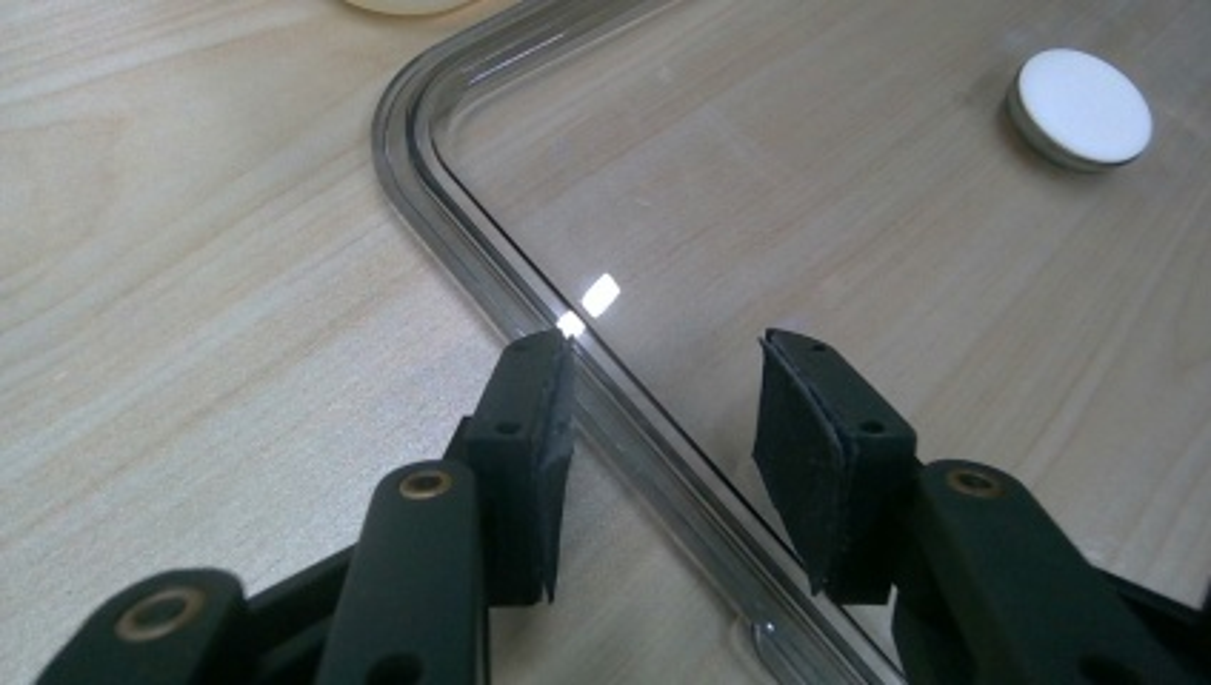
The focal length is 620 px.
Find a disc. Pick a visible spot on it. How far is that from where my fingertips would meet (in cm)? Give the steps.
Where the fingertips would meet: pixel (658, 383), depth ≈ 11.4 cm
Disc: pixel (1081, 109), depth ≈ 16.9 cm
Forward = object depth − fingertip depth = 16.9 − 11.4 = 5.5 cm
Right of the fingertips ≈ 12.1 cm
Down from the fingertips ≈ -7.2 cm
Straight-line distance = √(forward² + right² + down²) = √(5.5² + 12.1² + (-7.2)²) = 15.1 cm
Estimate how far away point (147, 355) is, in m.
0.106
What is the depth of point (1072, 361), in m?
0.139
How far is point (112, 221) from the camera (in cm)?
11.3
